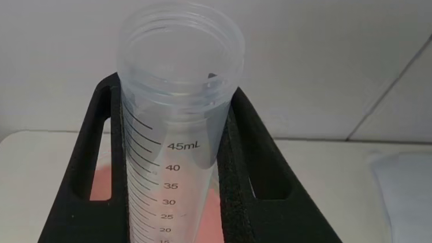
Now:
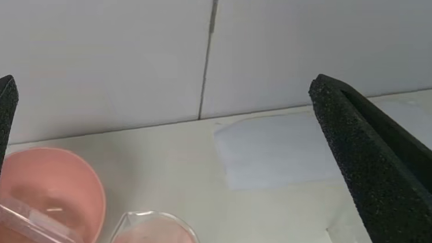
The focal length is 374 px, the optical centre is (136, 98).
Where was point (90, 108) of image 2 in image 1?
hidden
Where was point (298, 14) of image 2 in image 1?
out of view
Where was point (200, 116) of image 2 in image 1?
[350, 137]
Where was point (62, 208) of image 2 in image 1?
hidden
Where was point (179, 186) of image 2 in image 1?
hidden
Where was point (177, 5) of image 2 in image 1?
out of view
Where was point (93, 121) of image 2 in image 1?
hidden
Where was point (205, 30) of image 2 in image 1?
[429, 33]
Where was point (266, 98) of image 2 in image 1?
out of view
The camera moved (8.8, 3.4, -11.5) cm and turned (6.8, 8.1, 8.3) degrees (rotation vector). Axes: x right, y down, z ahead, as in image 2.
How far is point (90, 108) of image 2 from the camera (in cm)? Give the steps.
Match in image 1: hidden, so can't triangulate
Depth by eye: about 48.3 cm
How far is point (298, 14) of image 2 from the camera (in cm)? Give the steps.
Match in image 1: out of view, so can't triangulate
Depth by eye: about 41.0 cm
